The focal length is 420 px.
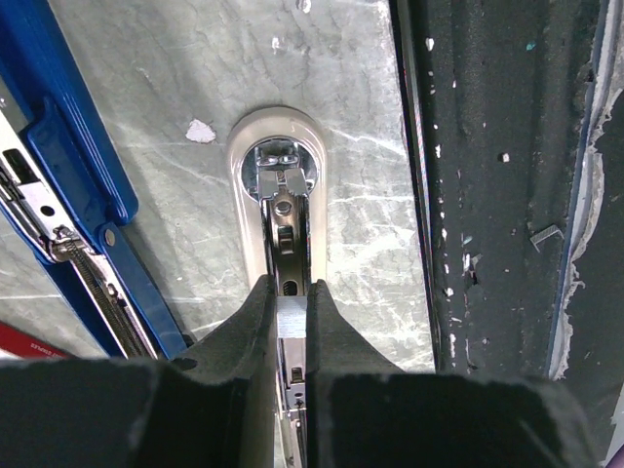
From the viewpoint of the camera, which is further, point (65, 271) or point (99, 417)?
point (65, 271)

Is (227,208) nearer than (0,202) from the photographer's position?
No

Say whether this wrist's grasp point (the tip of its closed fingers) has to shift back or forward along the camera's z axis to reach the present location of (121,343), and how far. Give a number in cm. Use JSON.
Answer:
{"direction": "forward", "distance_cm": 1.9}

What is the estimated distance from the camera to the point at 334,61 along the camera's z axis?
5.54 inches

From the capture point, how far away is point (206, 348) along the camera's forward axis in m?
0.09

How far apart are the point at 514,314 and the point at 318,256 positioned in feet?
0.41

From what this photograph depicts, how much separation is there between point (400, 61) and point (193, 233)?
10.2 cm

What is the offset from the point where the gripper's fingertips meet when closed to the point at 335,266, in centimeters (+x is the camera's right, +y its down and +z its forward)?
(1.6, -0.3, 4.5)

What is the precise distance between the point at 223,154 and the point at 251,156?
1.4cm

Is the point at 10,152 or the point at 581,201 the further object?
the point at 581,201

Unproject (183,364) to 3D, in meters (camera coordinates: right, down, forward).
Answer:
(-0.023, 0.023, 0.075)

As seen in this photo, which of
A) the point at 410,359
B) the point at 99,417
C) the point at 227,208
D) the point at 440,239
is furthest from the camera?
the point at 410,359

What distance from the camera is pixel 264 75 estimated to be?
0.14 m

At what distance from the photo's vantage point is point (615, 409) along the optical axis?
0.31 metres

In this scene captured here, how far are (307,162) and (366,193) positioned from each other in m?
0.03

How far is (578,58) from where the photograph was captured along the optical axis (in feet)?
0.49

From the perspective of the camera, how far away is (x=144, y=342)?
0.17 m

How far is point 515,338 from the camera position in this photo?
0.793 ft

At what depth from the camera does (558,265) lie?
20.8 cm

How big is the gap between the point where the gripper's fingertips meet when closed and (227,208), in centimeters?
4.5

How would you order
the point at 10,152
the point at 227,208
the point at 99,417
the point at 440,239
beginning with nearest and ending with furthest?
the point at 99,417 < the point at 10,152 < the point at 227,208 < the point at 440,239

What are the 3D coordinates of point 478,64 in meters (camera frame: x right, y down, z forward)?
(0.058, -0.059, 0.147)

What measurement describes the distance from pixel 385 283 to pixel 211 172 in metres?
0.10

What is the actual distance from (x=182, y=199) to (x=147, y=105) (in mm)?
37

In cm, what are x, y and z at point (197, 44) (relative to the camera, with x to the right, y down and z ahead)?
(-3.6, -5.9, 13.2)

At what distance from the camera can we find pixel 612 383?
0.929 feet

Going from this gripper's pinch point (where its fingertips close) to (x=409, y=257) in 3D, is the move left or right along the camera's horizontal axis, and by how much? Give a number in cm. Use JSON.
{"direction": "right", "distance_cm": 5.1}
